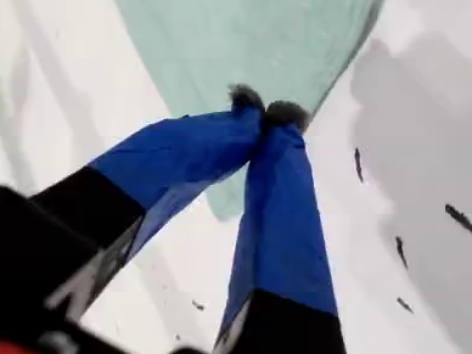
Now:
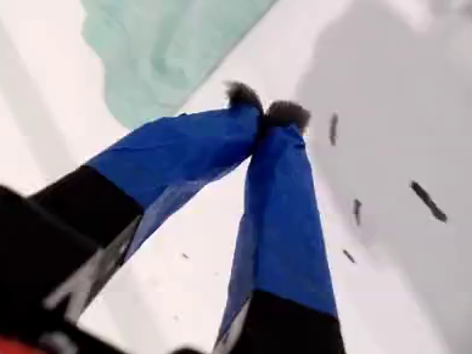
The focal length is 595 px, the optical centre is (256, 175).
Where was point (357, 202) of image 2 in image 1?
[398, 240]
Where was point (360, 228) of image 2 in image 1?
[407, 268]
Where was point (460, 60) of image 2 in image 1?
[469, 64]
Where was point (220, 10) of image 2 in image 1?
[249, 73]
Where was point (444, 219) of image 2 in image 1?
out of view
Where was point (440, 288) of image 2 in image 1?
out of view
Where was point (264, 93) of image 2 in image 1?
hidden
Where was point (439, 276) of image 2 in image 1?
out of view
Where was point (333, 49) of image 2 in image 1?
[351, 85]
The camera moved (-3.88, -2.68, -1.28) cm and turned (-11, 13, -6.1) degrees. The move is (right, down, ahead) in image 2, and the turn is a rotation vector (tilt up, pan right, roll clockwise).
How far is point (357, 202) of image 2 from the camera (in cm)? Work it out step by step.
Match in image 1: (398, 240)
Lens distortion: small
With the camera's turn undone = (398, 240) rotated by (11, -13, 6.1) degrees = (259, 132)
Shift in x = 259 - 357 = -98 px
Pixels from centre = 259 - 256 = 3 px
Depth = (focal length · move right - pixels from centre · move ahead) / shift = (595 · (-3.88) - 3 · (-1.28)) / (-98) = (-2308.6 - (-3.84)) / (-98) = -2304.76 / (-98) = 23.5 cm
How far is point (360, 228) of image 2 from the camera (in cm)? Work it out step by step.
Match in image 1: (407, 268)
Lens distortion: small
With the camera's turn undone = (407, 268) rotated by (11, -13, 6.1) degrees = (263, 160)
Shift in x = 263 - 360 = -97 px
Pixels from centre = 263 - 256 = 7 px
Depth = (focal length · move right - pixels from centre · move ahead) / shift = (595 · (-3.88) - 7 · (-1.28)) / (-97) = (-2308.6 - (-8.96)) / (-97) = -2299.64 / (-97) = 23.7 cm
